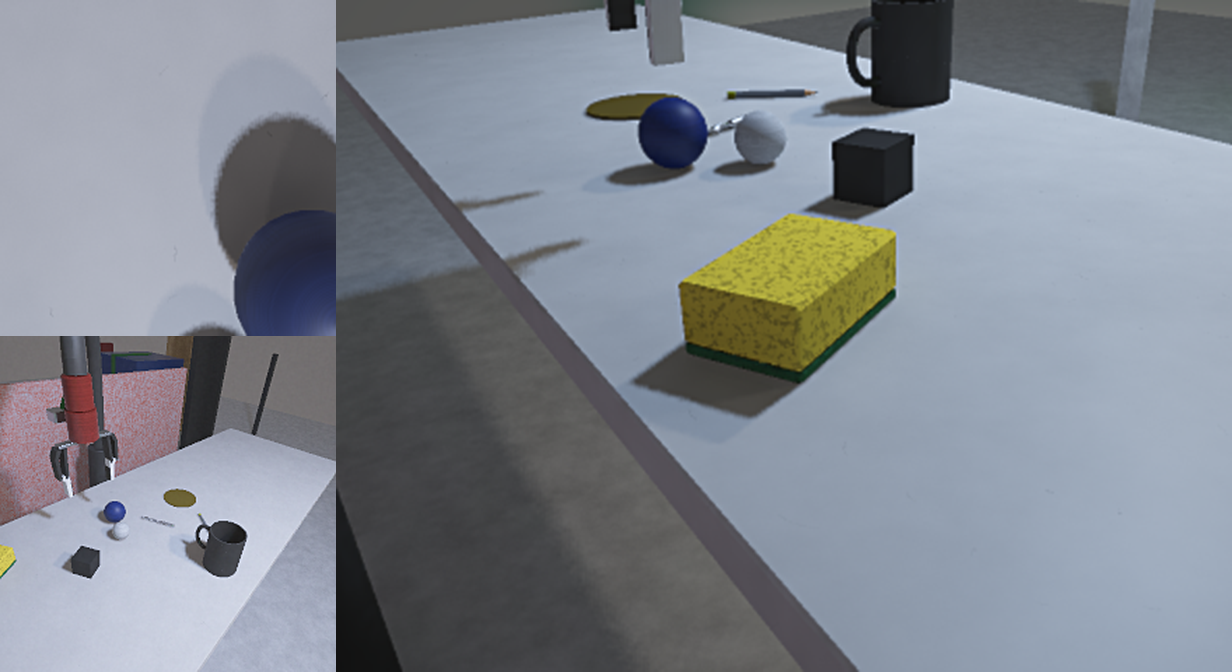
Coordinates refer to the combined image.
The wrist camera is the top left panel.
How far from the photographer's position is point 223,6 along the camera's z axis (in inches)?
9.86

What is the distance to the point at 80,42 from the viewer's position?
9.79 inches

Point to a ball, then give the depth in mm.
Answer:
(317, 295), 214 mm

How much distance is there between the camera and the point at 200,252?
0.266 m

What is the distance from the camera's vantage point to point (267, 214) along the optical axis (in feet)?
0.871

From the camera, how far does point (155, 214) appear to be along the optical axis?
26.2 centimetres
